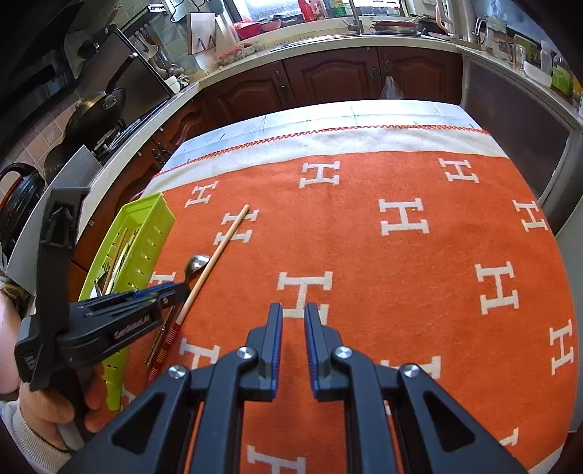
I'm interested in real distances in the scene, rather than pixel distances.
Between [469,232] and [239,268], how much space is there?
0.725ft

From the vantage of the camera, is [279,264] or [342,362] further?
[279,264]

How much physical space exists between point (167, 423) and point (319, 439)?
11.9 centimetres

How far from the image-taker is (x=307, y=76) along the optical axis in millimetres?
650

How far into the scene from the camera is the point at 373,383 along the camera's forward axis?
0.061m

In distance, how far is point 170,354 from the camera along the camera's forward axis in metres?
0.176

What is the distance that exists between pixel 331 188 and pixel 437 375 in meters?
0.202

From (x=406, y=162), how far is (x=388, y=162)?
0.023m

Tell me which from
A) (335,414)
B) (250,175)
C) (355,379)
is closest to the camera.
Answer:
(355,379)

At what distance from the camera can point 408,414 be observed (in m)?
0.050

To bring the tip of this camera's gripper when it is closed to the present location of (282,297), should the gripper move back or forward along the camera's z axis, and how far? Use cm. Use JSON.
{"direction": "forward", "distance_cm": 5.0}

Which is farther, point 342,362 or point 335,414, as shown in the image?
point 335,414

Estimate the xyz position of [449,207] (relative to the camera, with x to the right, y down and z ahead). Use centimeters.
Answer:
(15.4, -4.4, 17.7)

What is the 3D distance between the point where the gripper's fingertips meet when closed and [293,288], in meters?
0.052

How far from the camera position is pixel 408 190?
20.1 centimetres

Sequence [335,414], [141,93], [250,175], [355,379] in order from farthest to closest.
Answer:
[141,93] > [250,175] > [335,414] > [355,379]

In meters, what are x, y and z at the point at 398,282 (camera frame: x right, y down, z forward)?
(0.082, 0.024, 0.158)

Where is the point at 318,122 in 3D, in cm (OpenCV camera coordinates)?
(4.3, -21.6, 32.8)

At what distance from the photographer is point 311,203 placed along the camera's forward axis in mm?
226

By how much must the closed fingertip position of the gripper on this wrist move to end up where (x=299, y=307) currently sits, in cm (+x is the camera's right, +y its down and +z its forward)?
(0.4, 0.7, 4.2)

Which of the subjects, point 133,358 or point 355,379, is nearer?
point 355,379

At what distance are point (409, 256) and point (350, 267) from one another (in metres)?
0.051

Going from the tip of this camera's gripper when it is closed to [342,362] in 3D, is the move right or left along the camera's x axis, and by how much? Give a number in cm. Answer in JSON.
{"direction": "right", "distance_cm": 1.7}

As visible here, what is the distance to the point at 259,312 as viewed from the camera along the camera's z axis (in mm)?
178

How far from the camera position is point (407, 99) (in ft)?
2.167

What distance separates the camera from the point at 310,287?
6.99 inches

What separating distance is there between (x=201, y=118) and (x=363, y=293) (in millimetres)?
887
